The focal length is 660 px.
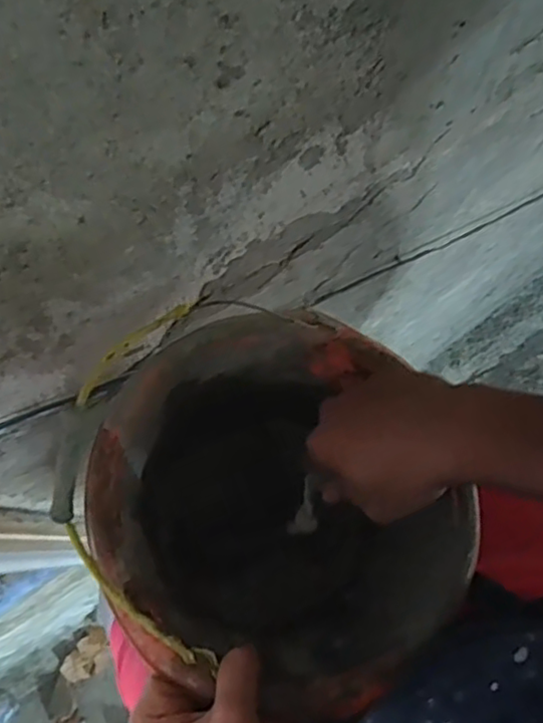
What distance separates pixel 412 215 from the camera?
0.809 metres

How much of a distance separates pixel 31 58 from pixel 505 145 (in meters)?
0.656

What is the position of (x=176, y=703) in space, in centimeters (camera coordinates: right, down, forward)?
(-6.0, 21.5, 41.9)

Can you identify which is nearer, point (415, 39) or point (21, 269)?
point (21, 269)

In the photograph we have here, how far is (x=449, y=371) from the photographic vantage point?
2.418 metres

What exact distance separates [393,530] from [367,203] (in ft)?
1.082

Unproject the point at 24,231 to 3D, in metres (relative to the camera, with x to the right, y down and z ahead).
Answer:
(-0.142, -0.075, 0.378)

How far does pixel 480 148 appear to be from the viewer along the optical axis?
0.744 metres

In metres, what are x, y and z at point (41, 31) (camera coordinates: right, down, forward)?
(-0.095, -0.137, 0.270)

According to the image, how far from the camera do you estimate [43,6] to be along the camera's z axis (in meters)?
0.260

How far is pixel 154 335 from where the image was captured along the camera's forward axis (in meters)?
0.643

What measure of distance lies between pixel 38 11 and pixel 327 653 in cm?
44.6

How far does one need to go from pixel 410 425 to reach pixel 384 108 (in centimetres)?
26.7

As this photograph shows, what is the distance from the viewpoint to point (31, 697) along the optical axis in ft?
7.290

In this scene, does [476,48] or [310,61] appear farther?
[476,48]

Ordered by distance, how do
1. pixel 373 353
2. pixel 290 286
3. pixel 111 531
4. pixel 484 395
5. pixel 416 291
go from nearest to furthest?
1. pixel 484 395
2. pixel 111 531
3. pixel 373 353
4. pixel 290 286
5. pixel 416 291

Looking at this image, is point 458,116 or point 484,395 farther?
point 458,116

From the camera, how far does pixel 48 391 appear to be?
58.8 cm

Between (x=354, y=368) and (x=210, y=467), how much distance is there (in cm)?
18.2

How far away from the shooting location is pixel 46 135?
0.322m

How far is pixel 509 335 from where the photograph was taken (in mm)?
2414

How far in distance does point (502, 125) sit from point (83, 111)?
1.828 feet

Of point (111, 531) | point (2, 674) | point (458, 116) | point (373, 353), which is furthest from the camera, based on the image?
point (2, 674)
